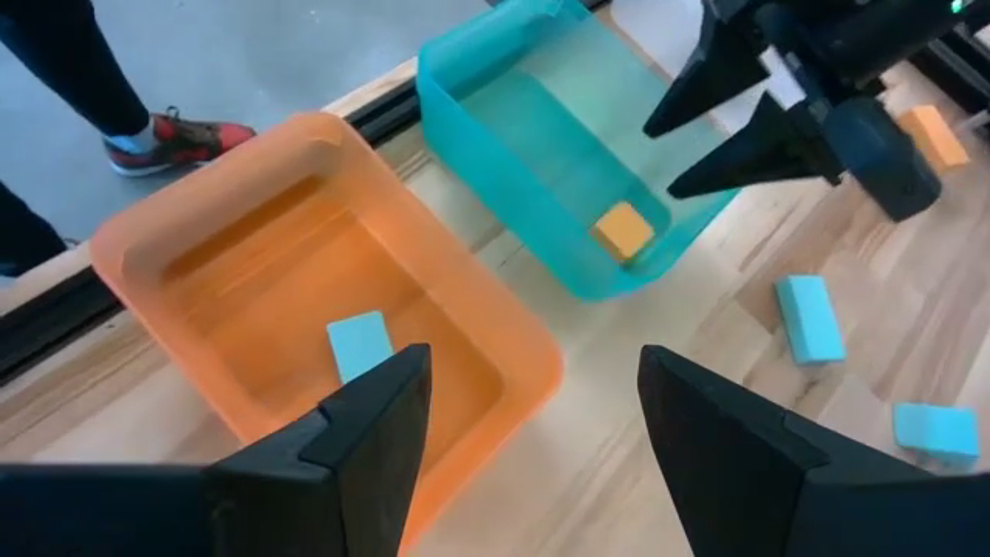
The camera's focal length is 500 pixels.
Which way does the orange tray at (286, 242) have to go in the picture to reach the teal block at (815, 345)? Up or down?
down
What horizontal direction, left or right, takes the teal block at (815, 345) to the teal tray at (542, 93) in this picture?
left
Which direction, right or left, would a robot push the teal tray at (542, 93) to get it to the orange tray at (286, 242)?
left
